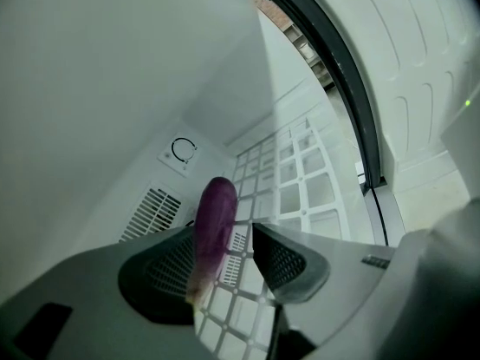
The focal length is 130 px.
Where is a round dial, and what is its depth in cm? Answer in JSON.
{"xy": [182, 147], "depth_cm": 19.5}
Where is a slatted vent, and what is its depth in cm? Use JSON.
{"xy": [154, 207], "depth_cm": 13.8}
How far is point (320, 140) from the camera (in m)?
0.126
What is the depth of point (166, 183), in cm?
15.9
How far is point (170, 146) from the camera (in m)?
0.181
